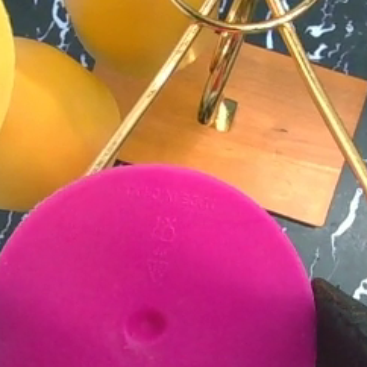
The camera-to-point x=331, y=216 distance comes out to forty-eight centimetres.
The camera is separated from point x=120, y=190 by thirteen centimetres.
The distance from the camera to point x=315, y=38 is forty-nine centimetres.
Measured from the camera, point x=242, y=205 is thirteen centimetres away.
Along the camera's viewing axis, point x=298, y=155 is forty-seven centimetres out.
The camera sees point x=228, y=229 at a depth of thirteen centimetres.
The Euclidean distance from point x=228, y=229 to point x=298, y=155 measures thirty-five centimetres.
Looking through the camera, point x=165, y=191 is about thirteen centimetres away.
